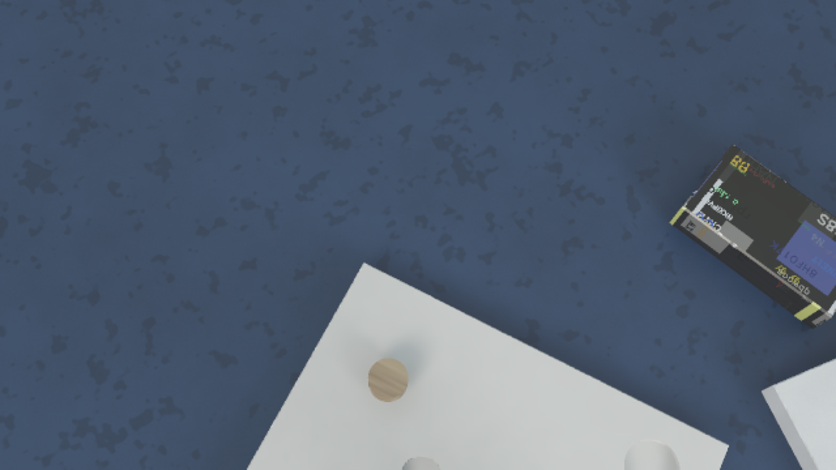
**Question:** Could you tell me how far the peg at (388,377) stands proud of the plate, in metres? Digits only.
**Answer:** 0.008

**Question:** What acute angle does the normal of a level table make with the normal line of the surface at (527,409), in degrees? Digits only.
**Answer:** 0

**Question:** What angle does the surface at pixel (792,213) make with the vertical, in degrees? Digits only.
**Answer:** 90

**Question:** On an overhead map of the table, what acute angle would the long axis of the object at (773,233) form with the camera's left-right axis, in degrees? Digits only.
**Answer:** 40

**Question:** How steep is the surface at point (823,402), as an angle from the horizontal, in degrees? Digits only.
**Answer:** 0

